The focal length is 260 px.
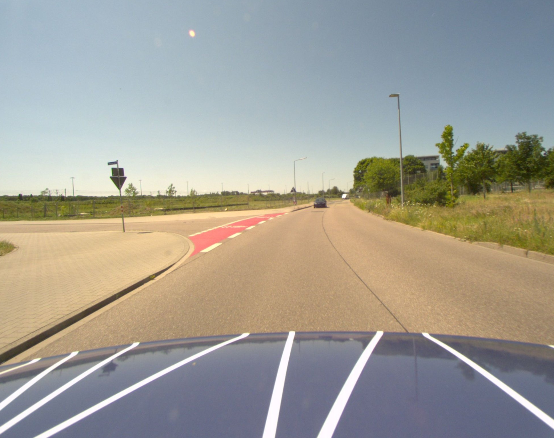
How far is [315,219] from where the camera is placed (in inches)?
743

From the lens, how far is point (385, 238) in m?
10.3

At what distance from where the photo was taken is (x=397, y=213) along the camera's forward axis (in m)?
15.1

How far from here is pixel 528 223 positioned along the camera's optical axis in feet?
24.7

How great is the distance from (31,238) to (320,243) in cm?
1549

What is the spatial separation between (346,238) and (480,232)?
4.44 metres

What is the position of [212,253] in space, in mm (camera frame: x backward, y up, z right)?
(-8685, -1082, -2070)

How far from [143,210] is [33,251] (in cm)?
2741

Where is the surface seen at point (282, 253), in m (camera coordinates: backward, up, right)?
(-8.01, -1.04, 0.20)

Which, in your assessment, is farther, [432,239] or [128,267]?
[432,239]

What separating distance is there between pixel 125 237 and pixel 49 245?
2709mm

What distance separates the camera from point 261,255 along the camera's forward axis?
26.1 ft

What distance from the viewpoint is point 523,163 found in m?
35.9

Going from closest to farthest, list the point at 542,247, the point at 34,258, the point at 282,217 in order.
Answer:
1. the point at 542,247
2. the point at 34,258
3. the point at 282,217

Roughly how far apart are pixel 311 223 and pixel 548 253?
12.0 metres

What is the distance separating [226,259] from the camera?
769 centimetres

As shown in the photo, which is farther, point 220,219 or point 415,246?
point 220,219

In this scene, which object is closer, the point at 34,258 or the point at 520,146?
the point at 34,258

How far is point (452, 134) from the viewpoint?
1477 cm

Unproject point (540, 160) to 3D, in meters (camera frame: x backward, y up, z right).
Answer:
(-33.26, 8.04, 36.52)

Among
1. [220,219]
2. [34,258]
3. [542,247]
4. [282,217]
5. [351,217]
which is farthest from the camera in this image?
[220,219]

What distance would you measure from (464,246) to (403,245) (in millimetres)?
1798

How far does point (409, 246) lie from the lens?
838 cm
